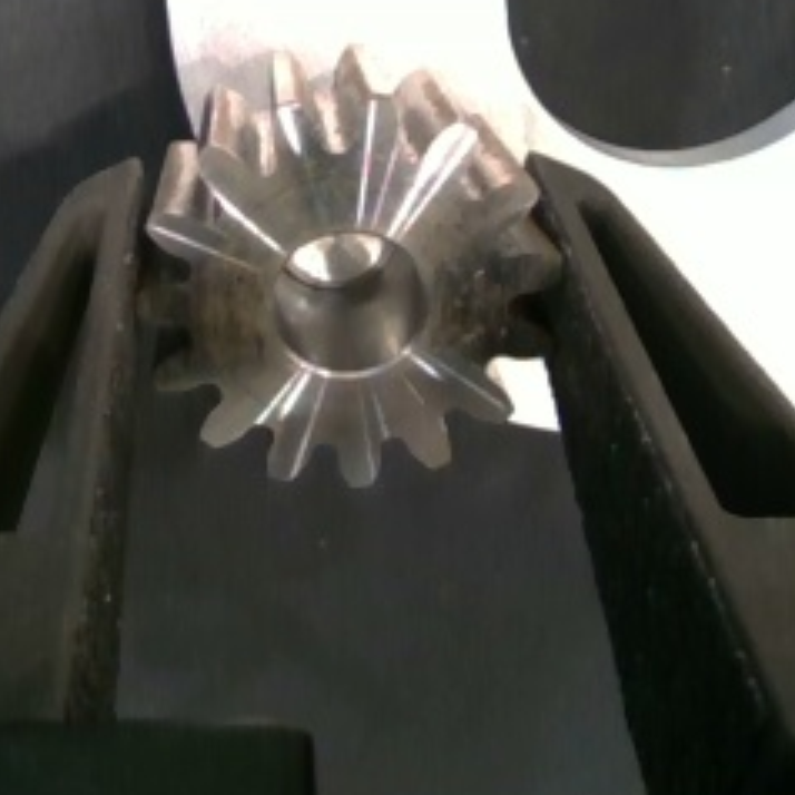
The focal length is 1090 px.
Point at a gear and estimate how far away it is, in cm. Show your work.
Position in the image: (345, 198)
Endpoints: (274, 476), (407, 77)
Apparent size = √((407 − 274)² + (476 − 77)²) = 421 px
Physical size ≈ 4.4 cm
Depth = focal length × physical size / apparent size = 1090 × 4.4 / 421 = 11.4 cm
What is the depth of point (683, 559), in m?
0.07
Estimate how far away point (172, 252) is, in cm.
10.7
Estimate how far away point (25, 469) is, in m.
0.09
